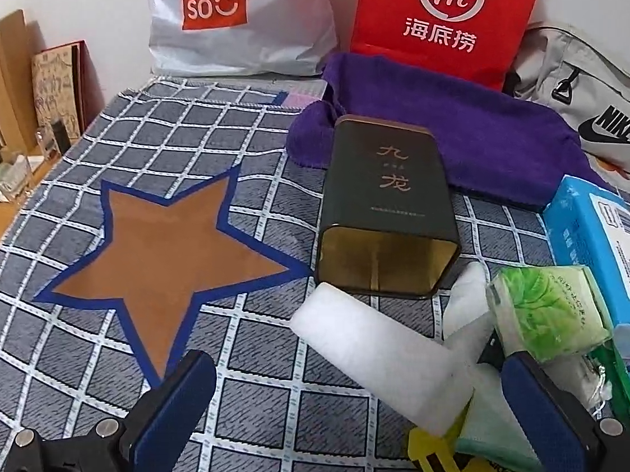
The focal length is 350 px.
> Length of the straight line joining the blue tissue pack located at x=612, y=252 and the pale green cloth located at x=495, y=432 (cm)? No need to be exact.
approximately 18 centimetres
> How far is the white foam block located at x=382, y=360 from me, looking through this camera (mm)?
approximately 138 millimetres
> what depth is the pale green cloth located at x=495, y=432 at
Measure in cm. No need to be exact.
approximately 14 centimetres
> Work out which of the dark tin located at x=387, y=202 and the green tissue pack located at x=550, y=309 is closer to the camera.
the green tissue pack
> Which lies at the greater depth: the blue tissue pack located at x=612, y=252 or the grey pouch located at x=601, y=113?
the grey pouch
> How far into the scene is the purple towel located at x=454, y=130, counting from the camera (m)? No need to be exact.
approximately 0.38 metres
